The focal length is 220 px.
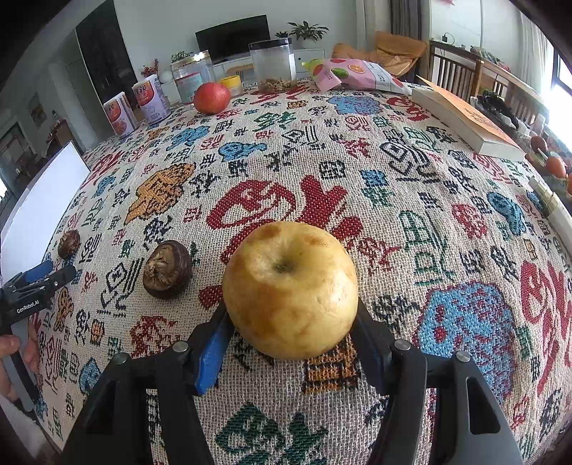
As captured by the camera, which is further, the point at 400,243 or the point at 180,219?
the point at 180,219

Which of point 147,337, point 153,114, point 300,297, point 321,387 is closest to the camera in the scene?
point 300,297

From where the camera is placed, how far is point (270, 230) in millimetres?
98

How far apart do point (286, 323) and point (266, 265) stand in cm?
2.5

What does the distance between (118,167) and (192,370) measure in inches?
16.06

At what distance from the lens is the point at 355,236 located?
0.495 ft

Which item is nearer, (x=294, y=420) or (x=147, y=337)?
(x=294, y=420)

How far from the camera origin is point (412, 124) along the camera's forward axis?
0.795ft

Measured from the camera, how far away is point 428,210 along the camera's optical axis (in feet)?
0.511

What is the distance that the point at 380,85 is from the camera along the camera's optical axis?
1.026 ft

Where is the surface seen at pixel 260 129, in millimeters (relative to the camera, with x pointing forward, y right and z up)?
(264, -38, 155)

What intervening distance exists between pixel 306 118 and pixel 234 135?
10.2 cm

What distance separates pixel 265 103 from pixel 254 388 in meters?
0.399

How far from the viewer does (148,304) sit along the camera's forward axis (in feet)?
0.448

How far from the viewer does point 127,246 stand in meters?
0.176

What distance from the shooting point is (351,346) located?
110 mm

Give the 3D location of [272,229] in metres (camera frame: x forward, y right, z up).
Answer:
(0.099, -0.007, 0.008)

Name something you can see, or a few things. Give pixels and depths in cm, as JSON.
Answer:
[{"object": "yellow apple", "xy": [290, 290], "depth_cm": 8.0}]
